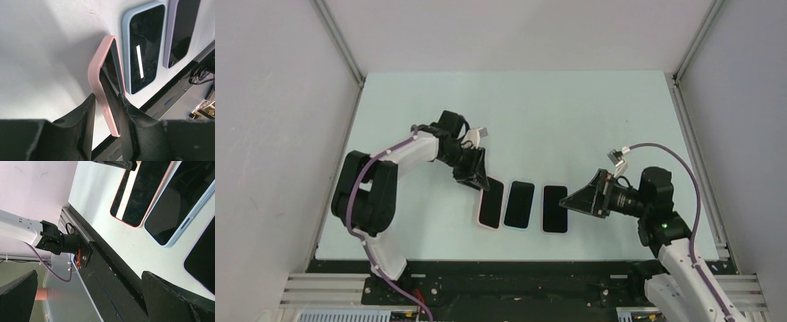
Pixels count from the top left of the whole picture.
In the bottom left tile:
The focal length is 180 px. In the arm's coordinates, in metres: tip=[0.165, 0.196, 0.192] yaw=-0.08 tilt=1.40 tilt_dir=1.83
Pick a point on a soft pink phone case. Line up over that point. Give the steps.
Soft pink phone case: at (141, 185)
Going straight down, the gripper lands at: (207, 282)
Gap right in the image ~ -0.091 m
Gap up in the image ~ 0.209 m
Image right, in the arm's axes = (cos(yaw), sin(yaw)) = (cos(-0.08), sin(-0.08)) = (0.997, -0.080)
Image up, in the arm's axes = (-sin(yaw), cos(yaw)) = (0.080, 0.997)
Move = gap right * image right + gap up * image up = -0.091 * (0.997, -0.080) + 0.209 * (0.080, 0.997) = (-0.074, 0.216) m
New position = tip + move = (0.165, 0.196) + (-0.074, 0.216) = (0.091, 0.412) m
Distance to move = sqrt((-0.074)**2 + 0.216**2) = 0.228 m
Already lined up (within 0.02 m)? 0.228 >= 0.02, so no
